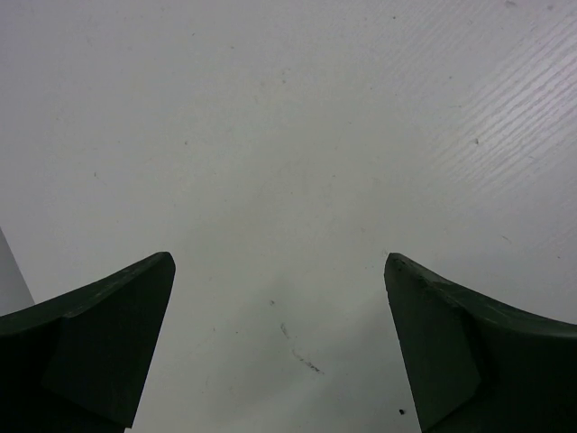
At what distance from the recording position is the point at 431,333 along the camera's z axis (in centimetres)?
9.9

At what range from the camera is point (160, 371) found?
30.5 centimetres

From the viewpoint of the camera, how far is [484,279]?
19.1 centimetres

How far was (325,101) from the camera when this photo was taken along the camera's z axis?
0.233m

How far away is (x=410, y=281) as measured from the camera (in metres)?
0.116

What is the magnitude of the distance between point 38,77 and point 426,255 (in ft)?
1.436

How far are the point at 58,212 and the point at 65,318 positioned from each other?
1.156 ft

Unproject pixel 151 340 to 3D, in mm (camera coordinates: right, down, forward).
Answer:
(-51, 45, 129)

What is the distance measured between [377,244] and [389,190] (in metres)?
0.034

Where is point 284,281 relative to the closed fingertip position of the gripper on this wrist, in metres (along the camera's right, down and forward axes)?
(0.002, 0.028, 0.099)

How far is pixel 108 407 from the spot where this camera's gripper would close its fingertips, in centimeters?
7.8

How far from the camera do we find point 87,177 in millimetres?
347

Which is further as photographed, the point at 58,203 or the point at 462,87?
the point at 58,203

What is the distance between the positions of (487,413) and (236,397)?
0.233m

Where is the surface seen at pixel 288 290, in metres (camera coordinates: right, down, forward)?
(-0.001, 0.050, 0.246)

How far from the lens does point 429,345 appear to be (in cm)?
10.1

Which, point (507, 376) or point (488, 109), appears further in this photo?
point (488, 109)

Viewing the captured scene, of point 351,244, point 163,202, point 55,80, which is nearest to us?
point 351,244

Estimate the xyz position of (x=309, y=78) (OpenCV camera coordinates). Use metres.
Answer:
(0.014, -0.096, 0.237)

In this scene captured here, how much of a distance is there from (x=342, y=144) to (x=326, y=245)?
6.7 centimetres

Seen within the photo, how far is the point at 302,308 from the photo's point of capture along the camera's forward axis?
0.793 ft

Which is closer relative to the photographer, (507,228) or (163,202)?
(507,228)

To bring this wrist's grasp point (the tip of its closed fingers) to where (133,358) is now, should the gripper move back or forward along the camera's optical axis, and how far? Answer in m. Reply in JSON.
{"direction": "back", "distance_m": 0.036}

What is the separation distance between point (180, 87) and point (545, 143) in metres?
0.260

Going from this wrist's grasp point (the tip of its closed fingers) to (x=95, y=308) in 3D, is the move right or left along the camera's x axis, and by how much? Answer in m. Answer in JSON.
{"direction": "left", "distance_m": 0.046}

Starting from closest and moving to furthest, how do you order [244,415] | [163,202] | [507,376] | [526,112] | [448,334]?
[507,376] < [448,334] < [526,112] < [244,415] < [163,202]

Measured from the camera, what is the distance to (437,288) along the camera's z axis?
0.097 m
